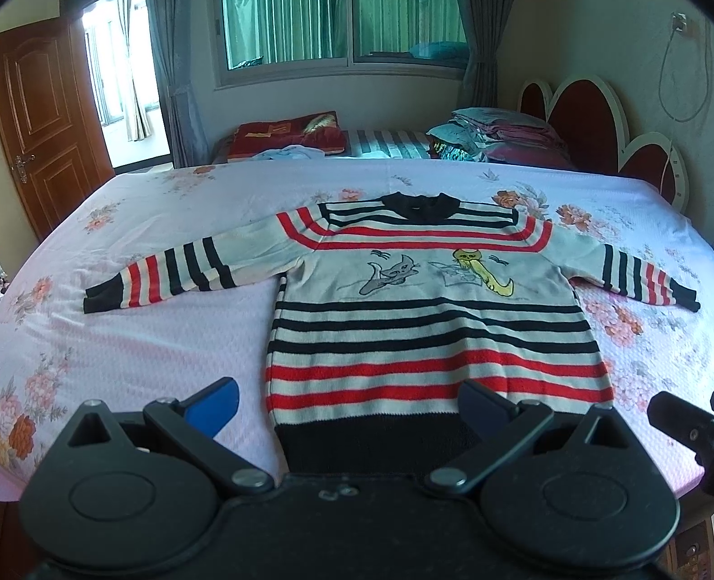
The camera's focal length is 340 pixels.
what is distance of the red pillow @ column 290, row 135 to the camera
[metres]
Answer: approximately 1.654 m
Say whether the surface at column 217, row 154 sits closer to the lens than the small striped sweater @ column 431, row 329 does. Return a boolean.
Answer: false
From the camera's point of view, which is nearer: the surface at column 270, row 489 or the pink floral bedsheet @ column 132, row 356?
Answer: the surface at column 270, row 489
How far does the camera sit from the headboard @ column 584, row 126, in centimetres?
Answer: approximately 125.6 cm
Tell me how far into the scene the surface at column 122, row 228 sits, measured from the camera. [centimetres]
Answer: approximately 58.7 cm
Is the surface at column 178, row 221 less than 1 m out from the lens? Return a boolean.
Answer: true
